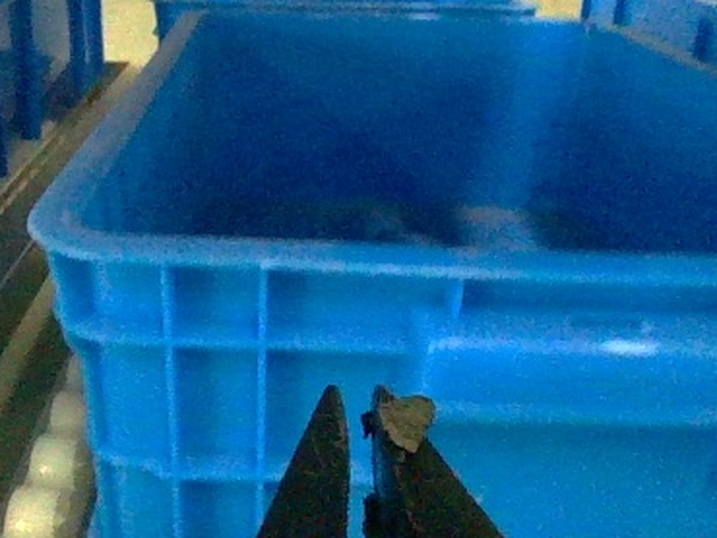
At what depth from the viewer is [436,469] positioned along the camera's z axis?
0.280ft

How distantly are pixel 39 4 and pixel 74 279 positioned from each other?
0.614 m

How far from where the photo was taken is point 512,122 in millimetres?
615

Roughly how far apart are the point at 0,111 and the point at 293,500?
1.995ft

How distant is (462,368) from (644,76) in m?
0.374

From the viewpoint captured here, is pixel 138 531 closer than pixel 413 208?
Yes

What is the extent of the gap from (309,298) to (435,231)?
1.331 ft

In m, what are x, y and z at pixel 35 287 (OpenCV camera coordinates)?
(-0.217, 0.012, 0.510)

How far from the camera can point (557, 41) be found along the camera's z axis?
58.9 cm

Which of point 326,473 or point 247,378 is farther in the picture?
point 247,378

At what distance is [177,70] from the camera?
41.6 cm

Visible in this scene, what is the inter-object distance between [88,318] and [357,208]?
43.0 cm

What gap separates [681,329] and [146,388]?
0.480 feet

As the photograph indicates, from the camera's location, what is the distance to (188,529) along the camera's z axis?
9.73 inches

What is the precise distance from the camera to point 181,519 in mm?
240

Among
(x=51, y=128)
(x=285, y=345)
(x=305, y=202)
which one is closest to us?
(x=285, y=345)

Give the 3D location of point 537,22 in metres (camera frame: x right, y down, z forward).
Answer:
(0.130, -0.182, 0.583)

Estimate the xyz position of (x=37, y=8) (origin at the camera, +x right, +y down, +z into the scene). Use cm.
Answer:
(-30.2, -24.6, 70.7)

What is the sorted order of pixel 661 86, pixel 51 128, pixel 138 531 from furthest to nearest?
pixel 51 128, pixel 661 86, pixel 138 531

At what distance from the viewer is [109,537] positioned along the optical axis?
0.255m

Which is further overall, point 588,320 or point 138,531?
point 138,531

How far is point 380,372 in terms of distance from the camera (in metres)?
0.220

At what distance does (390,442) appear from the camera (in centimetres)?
8.7
